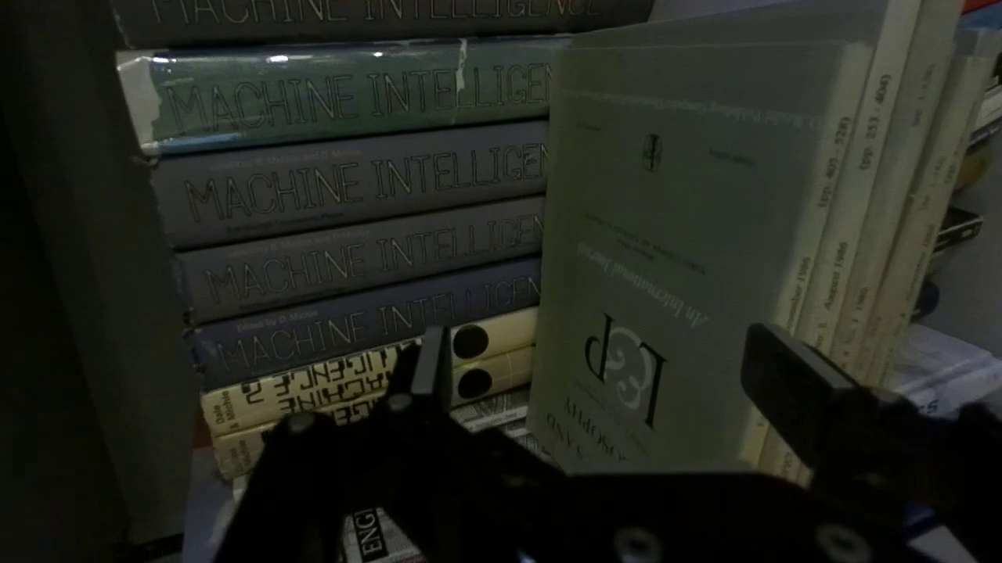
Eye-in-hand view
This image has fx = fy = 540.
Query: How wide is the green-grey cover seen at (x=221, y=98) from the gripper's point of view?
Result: I'd estimate 4.1 centimeters.
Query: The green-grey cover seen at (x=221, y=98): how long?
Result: around 19.3 centimeters
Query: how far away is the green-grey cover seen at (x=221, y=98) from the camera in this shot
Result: Its depth is about 23.1 centimeters.
